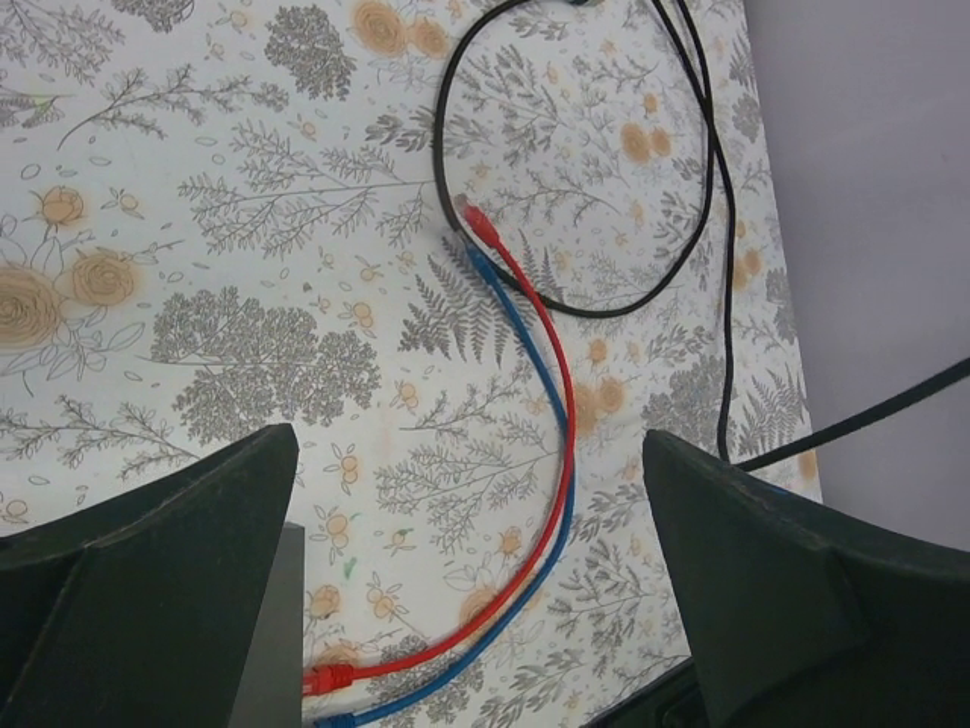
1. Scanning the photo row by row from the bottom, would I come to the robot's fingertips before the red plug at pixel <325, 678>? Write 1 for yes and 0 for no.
0
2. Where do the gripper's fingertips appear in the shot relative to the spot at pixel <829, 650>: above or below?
above
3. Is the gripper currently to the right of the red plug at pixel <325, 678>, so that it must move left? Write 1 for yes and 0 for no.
1
